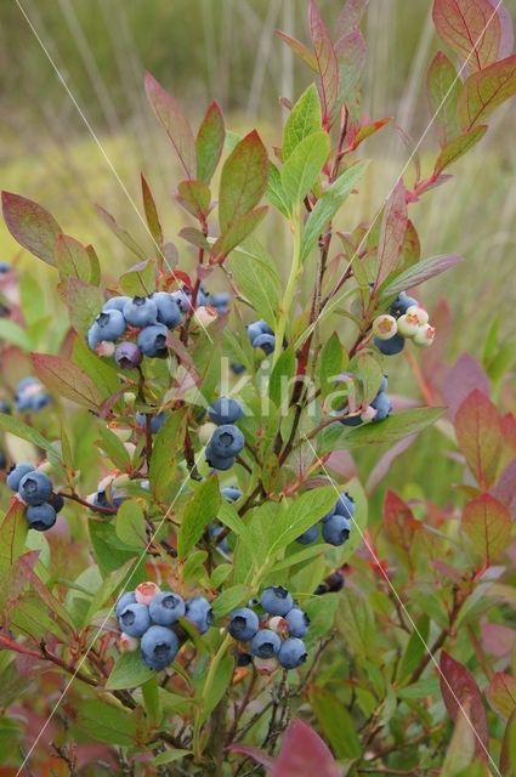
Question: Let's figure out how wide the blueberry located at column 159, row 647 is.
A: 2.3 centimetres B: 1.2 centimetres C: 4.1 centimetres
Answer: B

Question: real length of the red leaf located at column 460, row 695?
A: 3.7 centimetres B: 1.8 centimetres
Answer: A

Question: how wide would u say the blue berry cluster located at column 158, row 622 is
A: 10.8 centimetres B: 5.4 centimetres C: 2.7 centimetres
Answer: C

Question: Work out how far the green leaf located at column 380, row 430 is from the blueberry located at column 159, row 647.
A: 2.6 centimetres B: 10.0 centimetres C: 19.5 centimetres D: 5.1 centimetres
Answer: B

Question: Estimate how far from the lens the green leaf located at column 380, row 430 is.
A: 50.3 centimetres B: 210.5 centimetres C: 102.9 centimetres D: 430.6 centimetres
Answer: A

